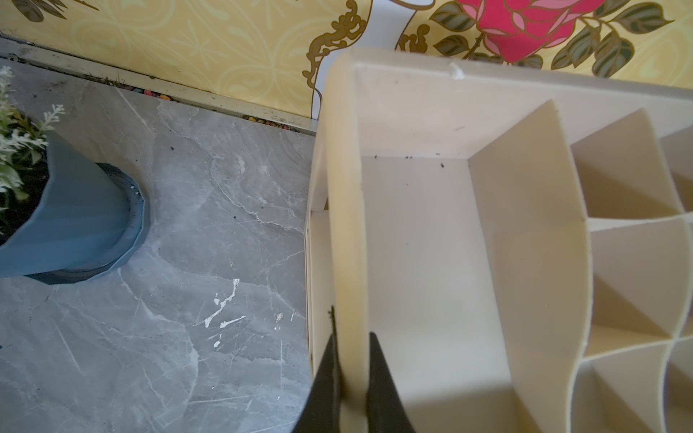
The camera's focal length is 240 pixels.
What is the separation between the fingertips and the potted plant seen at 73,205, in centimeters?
26.6

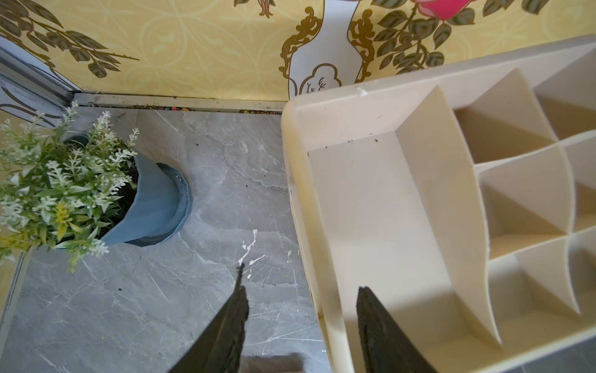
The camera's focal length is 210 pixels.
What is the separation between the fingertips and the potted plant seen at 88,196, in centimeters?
22.7

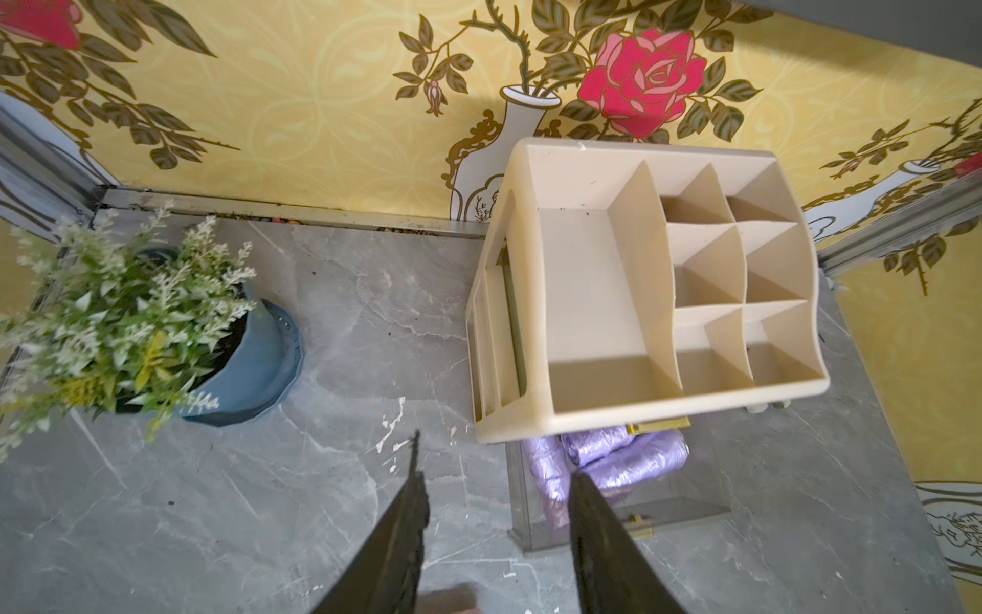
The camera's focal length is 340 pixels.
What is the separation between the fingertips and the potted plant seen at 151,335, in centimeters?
25.7

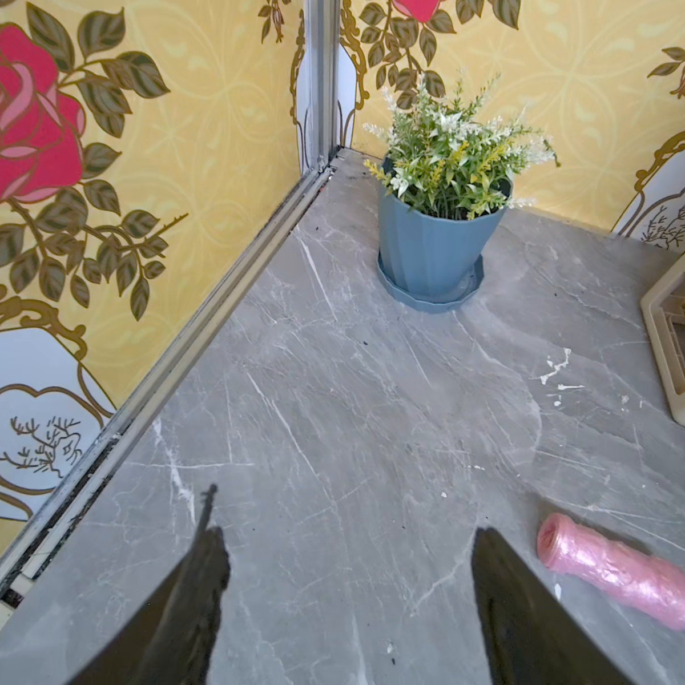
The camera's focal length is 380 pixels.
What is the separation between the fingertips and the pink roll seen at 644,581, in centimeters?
31.4

